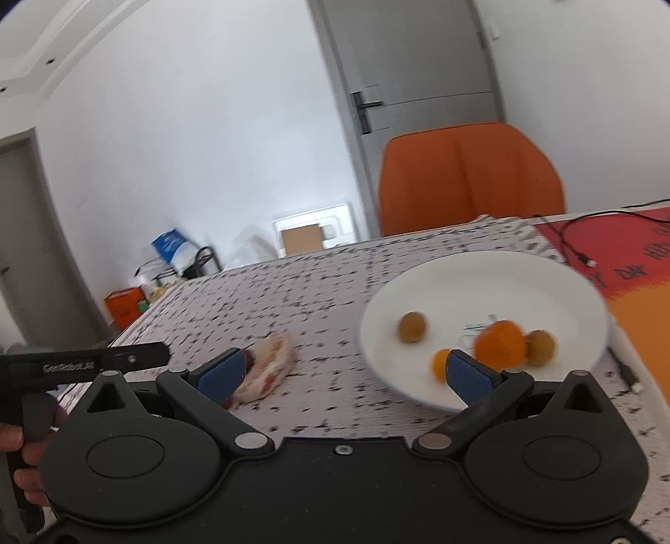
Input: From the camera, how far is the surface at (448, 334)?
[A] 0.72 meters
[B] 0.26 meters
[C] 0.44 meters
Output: [B] 0.26 meters
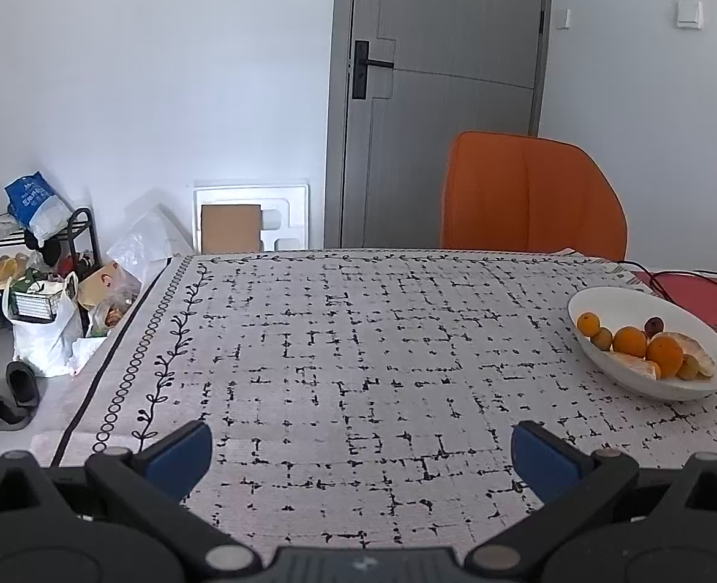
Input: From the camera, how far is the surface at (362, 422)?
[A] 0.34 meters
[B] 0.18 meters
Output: [A] 0.34 meters
